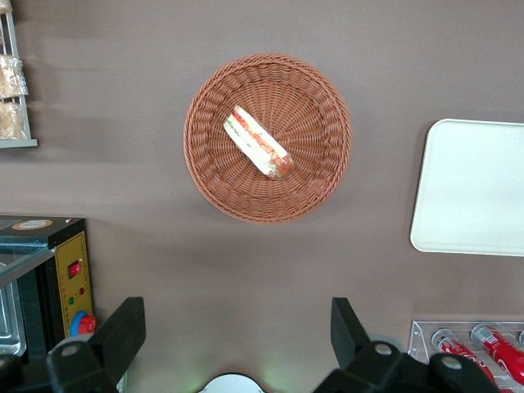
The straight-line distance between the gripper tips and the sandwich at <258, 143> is 37 centimetres.
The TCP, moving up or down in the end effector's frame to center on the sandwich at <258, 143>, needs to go 8 centimetres up.
